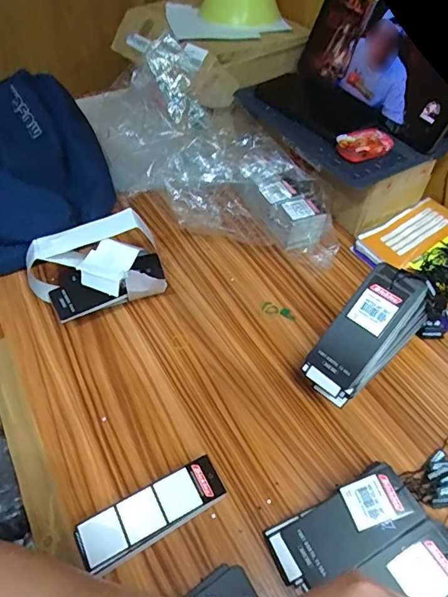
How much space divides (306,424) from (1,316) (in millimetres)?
368

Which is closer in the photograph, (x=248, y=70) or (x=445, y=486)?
(x=445, y=486)

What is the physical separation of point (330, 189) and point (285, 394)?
0.982 ft

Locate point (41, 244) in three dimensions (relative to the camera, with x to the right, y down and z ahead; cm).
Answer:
(-20.1, -6.0, 48.9)

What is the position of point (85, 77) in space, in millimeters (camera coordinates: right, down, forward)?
(-355, -564, 1132)

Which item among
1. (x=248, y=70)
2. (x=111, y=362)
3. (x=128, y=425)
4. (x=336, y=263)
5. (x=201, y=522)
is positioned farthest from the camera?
(x=248, y=70)

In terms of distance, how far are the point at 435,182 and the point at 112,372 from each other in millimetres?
507

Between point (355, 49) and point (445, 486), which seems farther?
point (355, 49)

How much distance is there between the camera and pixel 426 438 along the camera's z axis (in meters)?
0.43

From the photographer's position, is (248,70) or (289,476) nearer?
(289,476)

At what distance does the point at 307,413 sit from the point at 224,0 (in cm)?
64.3

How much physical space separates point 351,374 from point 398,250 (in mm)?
254

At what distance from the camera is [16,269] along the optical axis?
565 mm

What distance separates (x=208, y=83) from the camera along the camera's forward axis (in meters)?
0.63

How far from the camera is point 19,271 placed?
56.6 centimetres

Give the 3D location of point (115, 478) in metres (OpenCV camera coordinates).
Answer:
(-0.099, 0.164, 0.405)

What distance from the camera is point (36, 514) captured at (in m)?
0.39

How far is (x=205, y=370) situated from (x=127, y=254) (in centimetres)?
15.0

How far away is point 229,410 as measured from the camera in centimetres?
44.9

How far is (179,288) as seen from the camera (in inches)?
21.79

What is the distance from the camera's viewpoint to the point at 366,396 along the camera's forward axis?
464 millimetres

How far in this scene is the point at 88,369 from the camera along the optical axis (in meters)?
0.47

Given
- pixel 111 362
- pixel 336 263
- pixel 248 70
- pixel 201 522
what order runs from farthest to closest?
pixel 248 70 → pixel 336 263 → pixel 111 362 → pixel 201 522
